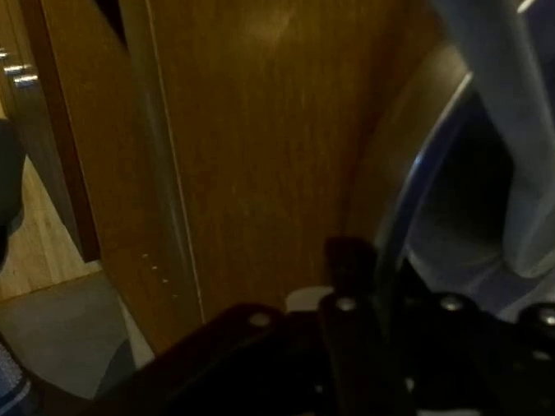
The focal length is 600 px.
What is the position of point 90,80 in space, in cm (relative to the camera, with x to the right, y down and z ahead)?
(-16.7, -11.4, 53.4)

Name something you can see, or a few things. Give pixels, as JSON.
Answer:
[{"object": "pale long-handled utensil", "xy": [506, 87]}]

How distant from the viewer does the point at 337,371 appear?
0.098 meters

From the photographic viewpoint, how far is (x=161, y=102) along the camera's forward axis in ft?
0.620

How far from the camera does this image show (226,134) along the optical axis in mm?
199

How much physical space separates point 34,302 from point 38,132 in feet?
3.816

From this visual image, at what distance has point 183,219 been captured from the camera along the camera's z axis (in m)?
0.204

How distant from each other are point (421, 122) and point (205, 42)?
7.7cm

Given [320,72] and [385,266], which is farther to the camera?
[320,72]

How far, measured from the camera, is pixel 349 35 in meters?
0.203

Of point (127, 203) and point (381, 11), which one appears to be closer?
point (381, 11)

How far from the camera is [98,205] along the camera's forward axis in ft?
1.886

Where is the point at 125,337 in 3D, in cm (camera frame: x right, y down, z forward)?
(-47.4, 40.3, 185.4)

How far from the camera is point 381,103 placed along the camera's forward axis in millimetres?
217

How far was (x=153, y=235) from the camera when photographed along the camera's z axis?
1.985 ft

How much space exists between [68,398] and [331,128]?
184.9 cm

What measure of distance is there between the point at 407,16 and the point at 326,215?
75mm

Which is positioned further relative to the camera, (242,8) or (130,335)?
(130,335)
